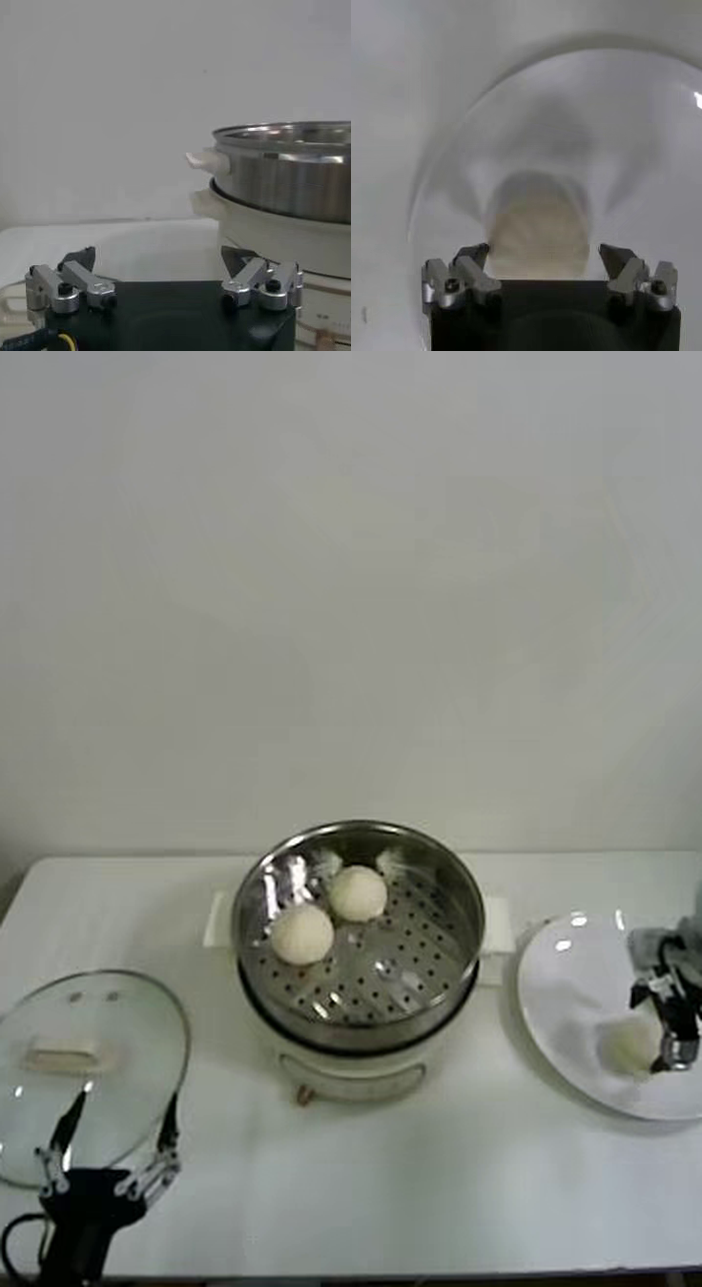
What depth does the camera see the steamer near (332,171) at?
289 millimeters
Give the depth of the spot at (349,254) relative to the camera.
297 millimeters
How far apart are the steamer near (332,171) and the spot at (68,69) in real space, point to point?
523 millimeters
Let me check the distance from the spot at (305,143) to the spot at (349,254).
107 millimeters
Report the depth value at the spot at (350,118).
717 millimeters
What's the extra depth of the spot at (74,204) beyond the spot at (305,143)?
376 millimeters
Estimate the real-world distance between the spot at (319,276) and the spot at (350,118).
520 millimeters
